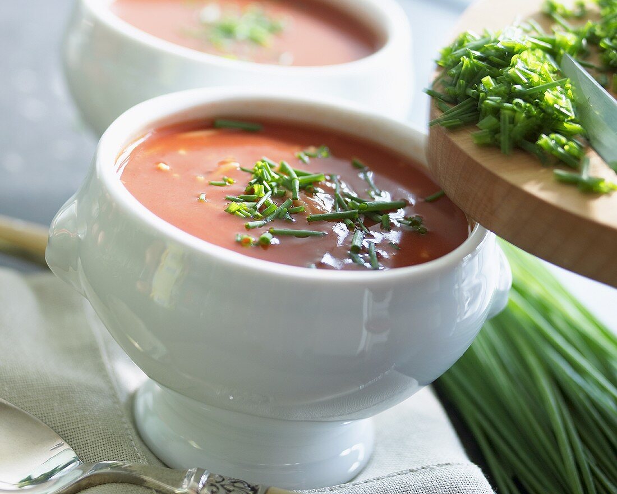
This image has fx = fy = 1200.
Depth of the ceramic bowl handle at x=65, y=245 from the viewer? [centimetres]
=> That's 35.3 cm.
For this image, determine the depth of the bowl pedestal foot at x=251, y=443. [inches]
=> That's 14.4 in.
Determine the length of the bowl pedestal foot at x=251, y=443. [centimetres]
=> Roughly 7.3 cm.
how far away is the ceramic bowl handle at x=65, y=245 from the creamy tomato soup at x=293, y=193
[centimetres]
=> Somewhere around 7.0 cm.
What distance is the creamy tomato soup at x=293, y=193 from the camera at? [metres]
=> That's 0.361 m.
